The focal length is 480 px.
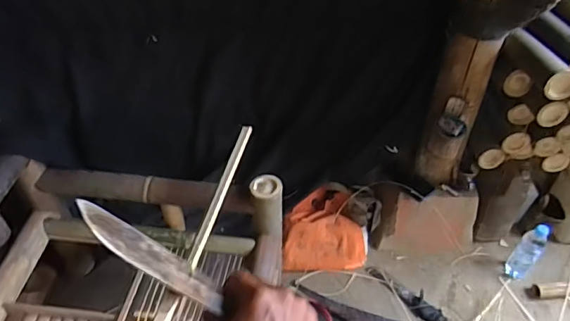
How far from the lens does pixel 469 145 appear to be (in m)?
1.311

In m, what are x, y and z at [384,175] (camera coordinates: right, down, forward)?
(0.319, 0.048, 1.535)

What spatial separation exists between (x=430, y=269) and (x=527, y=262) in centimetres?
27.1

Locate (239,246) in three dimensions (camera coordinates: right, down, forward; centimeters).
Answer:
(-11.2, 21.4, 118.7)

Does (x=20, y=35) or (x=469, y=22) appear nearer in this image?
(x=469, y=22)

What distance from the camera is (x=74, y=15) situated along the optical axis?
140.6 centimetres

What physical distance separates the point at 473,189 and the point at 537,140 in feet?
0.680

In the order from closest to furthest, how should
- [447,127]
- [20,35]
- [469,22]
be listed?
[469,22] < [447,127] < [20,35]

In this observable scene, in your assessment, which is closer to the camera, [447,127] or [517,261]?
[447,127]

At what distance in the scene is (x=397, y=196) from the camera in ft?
4.592

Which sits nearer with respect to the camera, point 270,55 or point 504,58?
point 504,58

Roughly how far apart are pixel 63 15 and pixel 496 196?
1346 mm

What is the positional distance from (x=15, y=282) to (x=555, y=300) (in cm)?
142.0

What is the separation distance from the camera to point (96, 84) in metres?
1.459

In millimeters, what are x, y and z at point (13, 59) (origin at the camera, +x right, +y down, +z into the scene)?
(-782, -291, 1380)

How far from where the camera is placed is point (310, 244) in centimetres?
144.6

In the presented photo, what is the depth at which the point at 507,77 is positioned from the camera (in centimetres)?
113.5

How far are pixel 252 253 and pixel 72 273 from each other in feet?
2.109

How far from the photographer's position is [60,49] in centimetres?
142.0

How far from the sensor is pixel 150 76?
146.9 cm

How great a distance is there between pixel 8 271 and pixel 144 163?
0.472 meters

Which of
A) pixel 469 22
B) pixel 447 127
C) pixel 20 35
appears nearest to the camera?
pixel 469 22

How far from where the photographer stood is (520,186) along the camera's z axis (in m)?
1.328
